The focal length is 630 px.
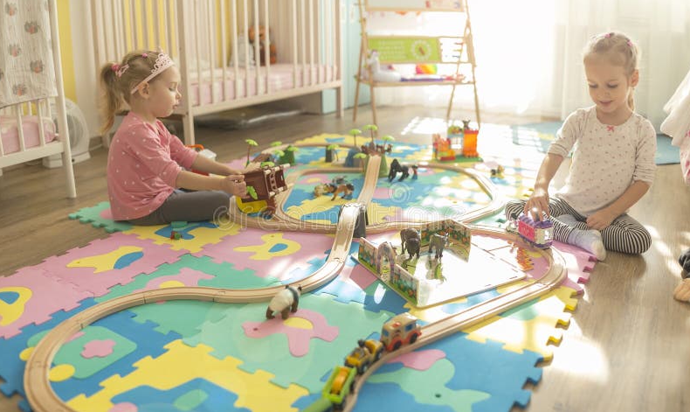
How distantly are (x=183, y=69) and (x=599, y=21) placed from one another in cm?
235

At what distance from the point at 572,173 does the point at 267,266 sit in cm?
100

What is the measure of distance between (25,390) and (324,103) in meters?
3.25

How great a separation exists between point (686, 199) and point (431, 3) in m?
2.05

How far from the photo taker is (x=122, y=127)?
78.3 inches

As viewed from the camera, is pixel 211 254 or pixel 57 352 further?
pixel 211 254

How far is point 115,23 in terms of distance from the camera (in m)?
3.04

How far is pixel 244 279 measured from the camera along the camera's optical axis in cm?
161

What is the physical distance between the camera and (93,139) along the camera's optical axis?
124 inches

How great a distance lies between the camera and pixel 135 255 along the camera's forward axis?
177 cm

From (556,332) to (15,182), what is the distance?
7.05 feet

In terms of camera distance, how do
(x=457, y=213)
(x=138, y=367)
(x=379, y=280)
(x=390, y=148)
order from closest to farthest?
(x=138, y=367)
(x=379, y=280)
(x=457, y=213)
(x=390, y=148)

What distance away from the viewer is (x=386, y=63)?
377cm

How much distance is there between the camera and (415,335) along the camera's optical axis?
49.8 inches

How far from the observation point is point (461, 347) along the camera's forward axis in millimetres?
1276

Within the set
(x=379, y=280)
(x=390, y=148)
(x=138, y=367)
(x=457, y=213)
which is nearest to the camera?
(x=138, y=367)

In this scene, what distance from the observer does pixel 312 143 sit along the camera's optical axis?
3.07m

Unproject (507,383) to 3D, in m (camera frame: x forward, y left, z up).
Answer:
(1.15, -0.30, -0.32)

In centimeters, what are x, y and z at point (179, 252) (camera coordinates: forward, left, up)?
(179, 47, -13)

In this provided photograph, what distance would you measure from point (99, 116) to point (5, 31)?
119 cm

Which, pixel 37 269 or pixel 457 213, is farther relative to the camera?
pixel 457 213

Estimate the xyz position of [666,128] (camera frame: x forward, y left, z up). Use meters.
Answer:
(2.39, -1.22, 0.29)

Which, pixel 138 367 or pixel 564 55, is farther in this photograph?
pixel 564 55
